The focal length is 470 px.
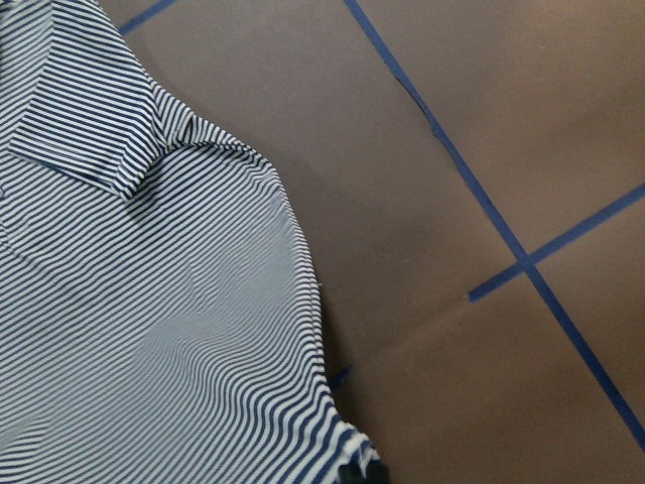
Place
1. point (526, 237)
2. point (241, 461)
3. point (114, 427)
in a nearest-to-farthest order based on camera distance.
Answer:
point (241, 461) → point (114, 427) → point (526, 237)

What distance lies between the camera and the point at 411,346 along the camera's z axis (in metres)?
0.407

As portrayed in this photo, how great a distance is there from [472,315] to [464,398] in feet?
0.234

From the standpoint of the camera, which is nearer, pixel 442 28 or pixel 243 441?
pixel 243 441

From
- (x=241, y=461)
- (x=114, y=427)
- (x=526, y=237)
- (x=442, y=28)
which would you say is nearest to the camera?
(x=241, y=461)

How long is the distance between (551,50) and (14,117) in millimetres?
520

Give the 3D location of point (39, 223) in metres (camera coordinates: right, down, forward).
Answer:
(-0.270, -0.016, 0.443)

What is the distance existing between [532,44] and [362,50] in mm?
154

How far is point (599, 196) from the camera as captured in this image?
0.404 m

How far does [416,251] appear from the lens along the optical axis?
41.5 centimetres

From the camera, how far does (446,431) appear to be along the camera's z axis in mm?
397

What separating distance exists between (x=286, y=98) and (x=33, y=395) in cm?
35.7

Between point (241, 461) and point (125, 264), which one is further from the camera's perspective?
point (125, 264)

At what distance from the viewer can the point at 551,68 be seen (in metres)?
0.419

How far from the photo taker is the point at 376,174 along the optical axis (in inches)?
16.76

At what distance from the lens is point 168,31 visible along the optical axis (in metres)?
0.461

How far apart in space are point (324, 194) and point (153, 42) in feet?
0.755

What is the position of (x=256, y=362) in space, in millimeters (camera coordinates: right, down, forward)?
(-48, 87, 334)

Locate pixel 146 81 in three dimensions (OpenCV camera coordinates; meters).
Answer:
(-0.170, -0.153, 0.446)

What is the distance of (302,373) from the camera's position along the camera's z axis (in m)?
0.292

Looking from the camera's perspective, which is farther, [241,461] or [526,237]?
[526,237]

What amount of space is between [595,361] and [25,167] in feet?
1.813

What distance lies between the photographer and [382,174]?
425 mm
